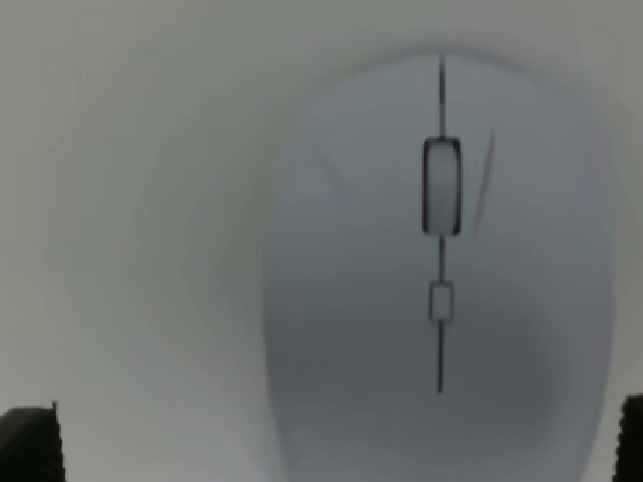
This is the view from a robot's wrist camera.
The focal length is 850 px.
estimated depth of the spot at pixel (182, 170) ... 15 cm
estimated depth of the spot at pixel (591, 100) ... 15 cm
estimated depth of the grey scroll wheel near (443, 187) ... 15 cm
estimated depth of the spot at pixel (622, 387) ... 16 cm
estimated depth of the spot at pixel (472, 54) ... 15 cm
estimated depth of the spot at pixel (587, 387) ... 15 cm
